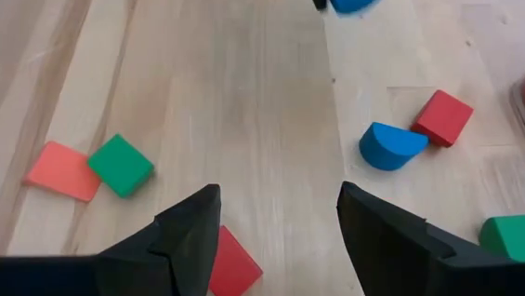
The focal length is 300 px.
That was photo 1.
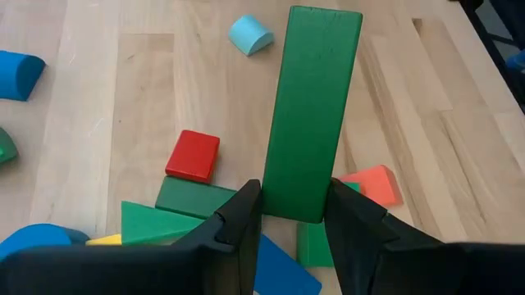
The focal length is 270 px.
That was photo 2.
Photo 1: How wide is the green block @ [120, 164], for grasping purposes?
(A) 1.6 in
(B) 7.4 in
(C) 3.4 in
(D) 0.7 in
A

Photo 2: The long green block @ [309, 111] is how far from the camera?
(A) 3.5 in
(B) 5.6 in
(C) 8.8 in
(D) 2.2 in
A

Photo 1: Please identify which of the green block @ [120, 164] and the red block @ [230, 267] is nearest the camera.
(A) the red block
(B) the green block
A

